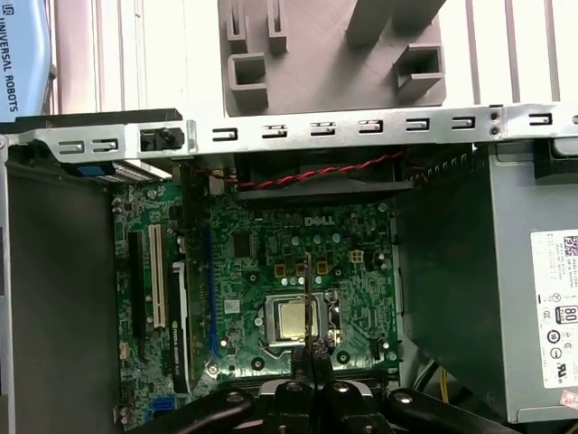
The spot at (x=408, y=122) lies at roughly 16.4 cm from the camera.
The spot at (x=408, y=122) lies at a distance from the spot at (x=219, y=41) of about 24.2 cm.
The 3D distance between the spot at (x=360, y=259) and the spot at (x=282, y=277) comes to 7.1 cm.
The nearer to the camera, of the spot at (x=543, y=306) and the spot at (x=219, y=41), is the spot at (x=543, y=306).
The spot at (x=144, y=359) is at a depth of 30.6 cm.
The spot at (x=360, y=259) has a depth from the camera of 31.5 cm.
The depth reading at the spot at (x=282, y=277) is 31.4 cm.
